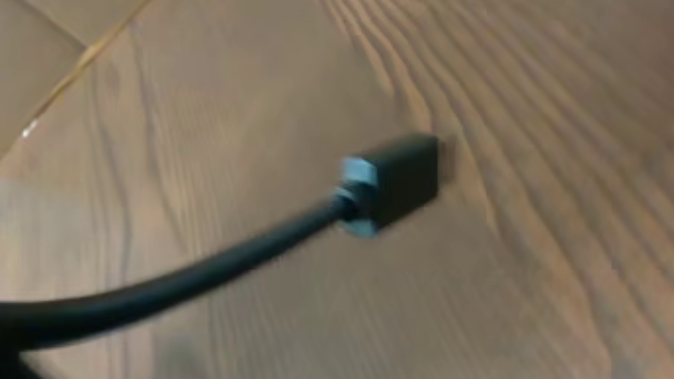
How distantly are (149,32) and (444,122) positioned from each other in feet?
1.548

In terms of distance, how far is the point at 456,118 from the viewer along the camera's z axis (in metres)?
0.357

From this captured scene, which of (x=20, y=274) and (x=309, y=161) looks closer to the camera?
(x=309, y=161)

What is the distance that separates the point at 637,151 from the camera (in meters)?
0.276

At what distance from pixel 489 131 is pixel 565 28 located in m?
0.069

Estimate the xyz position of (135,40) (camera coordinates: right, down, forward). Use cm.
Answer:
(-22.6, -16.7, 73.7)

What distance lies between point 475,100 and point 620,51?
0.078m

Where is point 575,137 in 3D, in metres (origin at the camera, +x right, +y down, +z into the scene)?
(0.113, -0.024, 0.300)

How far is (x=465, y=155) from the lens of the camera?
0.338m

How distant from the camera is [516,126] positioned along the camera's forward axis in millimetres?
326

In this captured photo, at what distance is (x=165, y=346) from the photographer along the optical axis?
1.367 ft

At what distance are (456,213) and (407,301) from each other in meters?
0.051

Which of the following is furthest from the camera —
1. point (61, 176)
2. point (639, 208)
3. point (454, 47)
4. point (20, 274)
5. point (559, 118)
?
point (61, 176)

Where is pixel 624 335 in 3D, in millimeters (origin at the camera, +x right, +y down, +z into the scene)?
(112, 57, 238)

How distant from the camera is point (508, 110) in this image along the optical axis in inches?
13.21

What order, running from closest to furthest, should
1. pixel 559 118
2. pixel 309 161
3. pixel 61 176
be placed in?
1. pixel 559 118
2. pixel 309 161
3. pixel 61 176

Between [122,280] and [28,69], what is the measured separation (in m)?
0.414

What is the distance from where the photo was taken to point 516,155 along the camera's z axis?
31.6cm

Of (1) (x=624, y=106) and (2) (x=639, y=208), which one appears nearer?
(2) (x=639, y=208)

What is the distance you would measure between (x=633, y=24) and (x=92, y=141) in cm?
53.4

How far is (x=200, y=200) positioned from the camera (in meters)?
0.480

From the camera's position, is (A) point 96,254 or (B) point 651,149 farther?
(A) point 96,254

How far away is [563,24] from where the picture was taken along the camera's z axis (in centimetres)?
34.2
